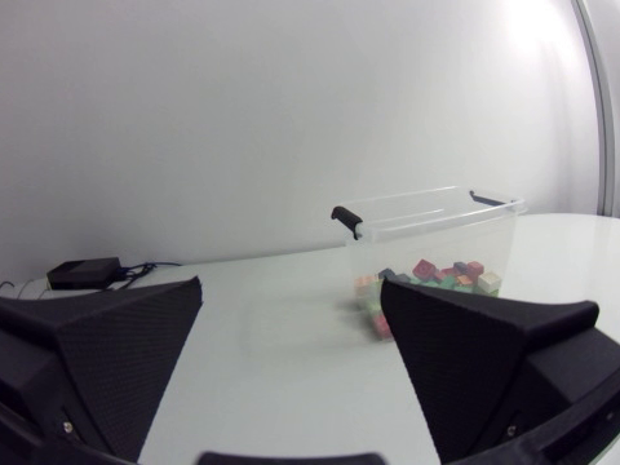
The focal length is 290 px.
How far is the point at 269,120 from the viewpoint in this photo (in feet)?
2.336

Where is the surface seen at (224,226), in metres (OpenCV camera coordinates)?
(-0.236, -0.014, 0.784)

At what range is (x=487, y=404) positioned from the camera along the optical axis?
52 millimetres

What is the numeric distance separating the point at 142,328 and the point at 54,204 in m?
1.039

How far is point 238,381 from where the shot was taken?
1.134 ft

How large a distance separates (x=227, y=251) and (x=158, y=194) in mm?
258

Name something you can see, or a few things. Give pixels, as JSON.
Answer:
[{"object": "container", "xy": [432, 221]}]

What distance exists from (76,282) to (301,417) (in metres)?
0.738

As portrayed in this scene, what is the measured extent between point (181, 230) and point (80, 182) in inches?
15.15

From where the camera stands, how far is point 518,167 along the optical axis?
811mm

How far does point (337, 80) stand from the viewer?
27.37 inches

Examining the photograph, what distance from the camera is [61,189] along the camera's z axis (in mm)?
696

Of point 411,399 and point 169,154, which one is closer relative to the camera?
point 411,399

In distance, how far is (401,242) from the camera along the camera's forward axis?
0.343m

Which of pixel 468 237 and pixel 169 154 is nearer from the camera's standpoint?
pixel 468 237

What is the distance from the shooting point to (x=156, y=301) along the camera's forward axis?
0.250ft

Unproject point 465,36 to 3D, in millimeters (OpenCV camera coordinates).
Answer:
(507, -598, 674)

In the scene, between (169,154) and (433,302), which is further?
(169,154)
